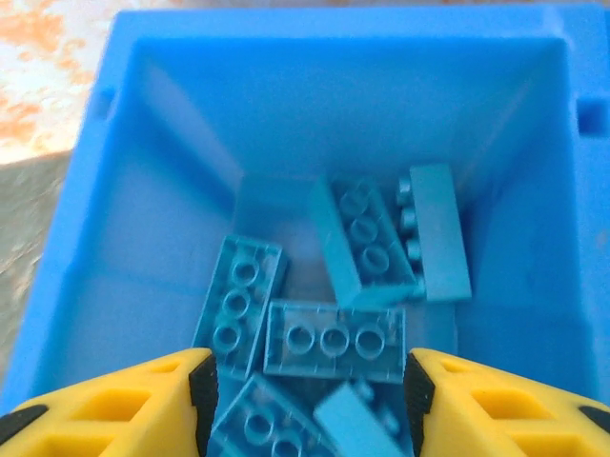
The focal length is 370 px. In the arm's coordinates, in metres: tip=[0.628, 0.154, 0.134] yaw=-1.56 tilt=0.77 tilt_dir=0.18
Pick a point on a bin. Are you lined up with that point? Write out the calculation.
Bin: pixel (171, 105)
Where the gripper would land if it went straight down: (338, 354)
Error right in the picture ≈ -0.055 m
Error up in the picture ≈ 0.093 m
Picture right, in the arm's axes = (cos(yaw), sin(yaw)) = (cos(-1.56), sin(-1.56)) = (0.011, -1.000)
Picture up, in the arm's axes = (-sin(yaw), cos(yaw)) = (1.000, 0.011)
Move = error right × picture right + error up × picture up = -0.055 × (0.011, -1.000) + 0.093 × (1.000, 0.011) = (0.092, 0.056) m
New position = tip + move = (0.628, 0.154) + (0.092, 0.056) = (0.720, 0.210) m
Distance to move = √(0.092² + 0.056²) = 0.108 m
Lined up (within 0.02 m)? 0.108 ≥ 0.02, so no
